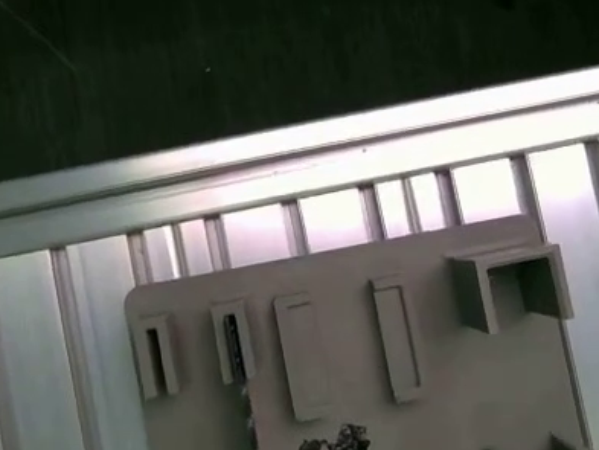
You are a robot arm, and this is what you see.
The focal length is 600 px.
How far away from the viewer does point 375,176 sit? Answer in inches. Round it.
About 12 inches from the camera.
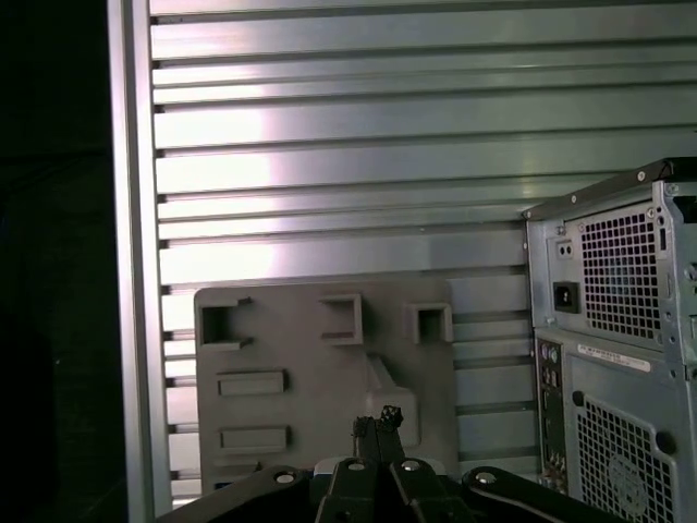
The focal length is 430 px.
How far away from the viewer does point 68,280 sit? Answer in inches. Round it.
About 46 inches from the camera.
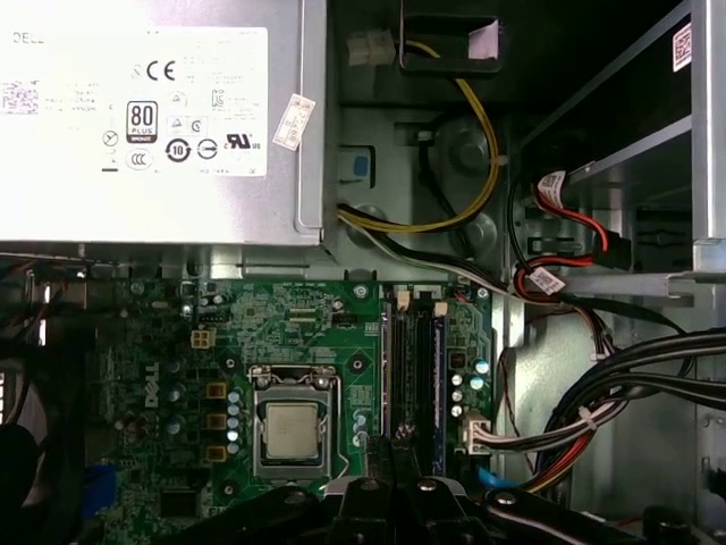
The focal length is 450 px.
How far away from the viewer does point 680,464 sit? Answer in inches. Round it.
About 11 inches from the camera.
